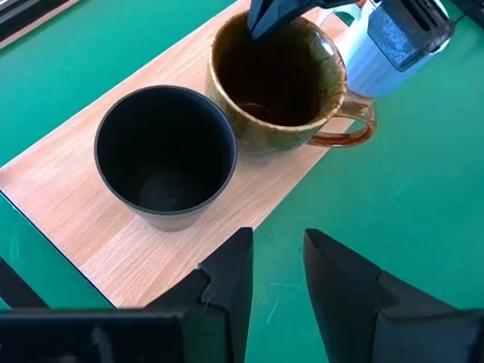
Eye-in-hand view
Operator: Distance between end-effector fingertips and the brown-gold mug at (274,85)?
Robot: 22.6 cm in a straight line.
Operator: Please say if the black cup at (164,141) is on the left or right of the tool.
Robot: The answer is left.
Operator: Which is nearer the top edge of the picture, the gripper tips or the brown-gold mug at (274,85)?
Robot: The brown-gold mug at (274,85) is nearer the top of the picture than the gripper tips.
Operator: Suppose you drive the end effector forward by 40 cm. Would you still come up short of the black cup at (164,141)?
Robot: No.
